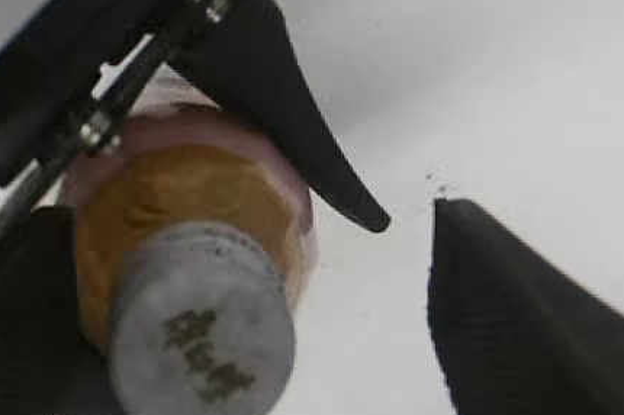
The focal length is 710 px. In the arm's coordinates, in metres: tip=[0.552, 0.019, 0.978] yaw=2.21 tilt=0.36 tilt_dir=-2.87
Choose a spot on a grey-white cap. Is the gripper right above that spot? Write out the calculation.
Grey-white cap: at (202, 331)
Spot straight below the gripper: (259, 257)
Offset right in the image ≈ -0.010 m
Offset up in the image ≈ -0.004 m
Image right, in the arm's axes = (cos(yaw), sin(yaw)) = (cos(2.21), sin(2.21)) = (-0.597, 0.803)
Image up, in the arm's axes = (-sin(yaw), cos(yaw)) = (-0.803, -0.597)
Move = offset right × image right + offset up × image up = -0.010 × (-0.597, 0.803) + (-0.004) × (-0.803, -0.597) = (0.009, -0.006) m
Target = tip + move = (0.552, 0.019) + (0.009, -0.006) = (0.561, 0.013) m
Length of the move = √(0.009² + (-0.006)²) = 0.011 m
Lined up (within 0.02 m)? 0.011 < 0.02, so yes
